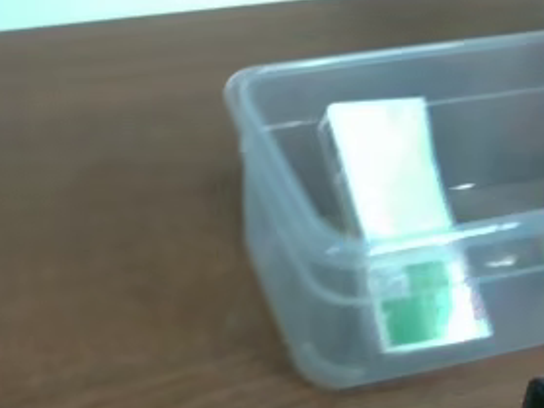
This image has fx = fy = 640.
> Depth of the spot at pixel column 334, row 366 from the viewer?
28 cm
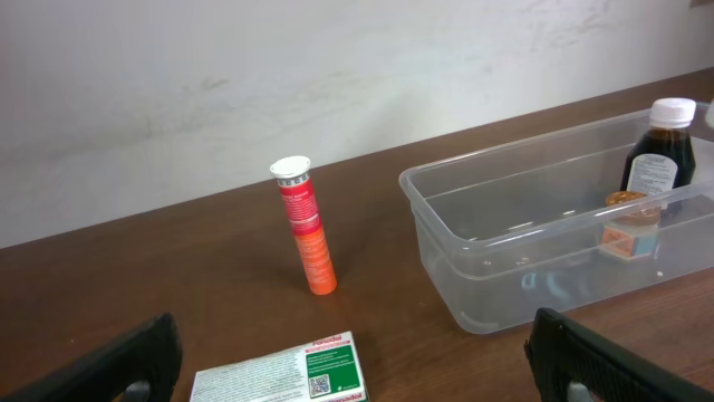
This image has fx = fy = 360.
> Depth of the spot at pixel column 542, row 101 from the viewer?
69 cm
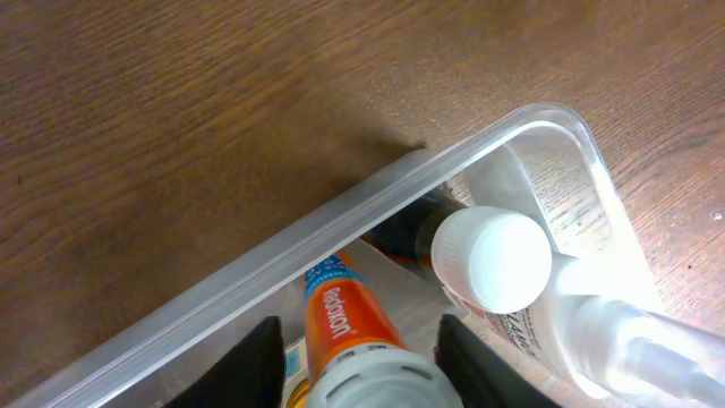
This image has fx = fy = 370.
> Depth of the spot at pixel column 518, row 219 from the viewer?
10 cm
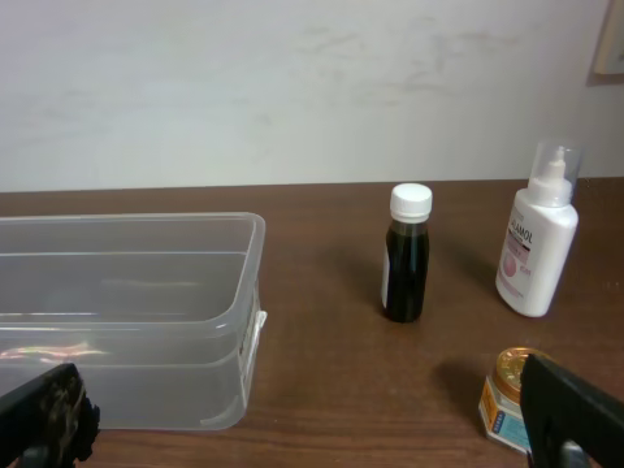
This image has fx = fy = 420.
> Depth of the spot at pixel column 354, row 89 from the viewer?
57 cm
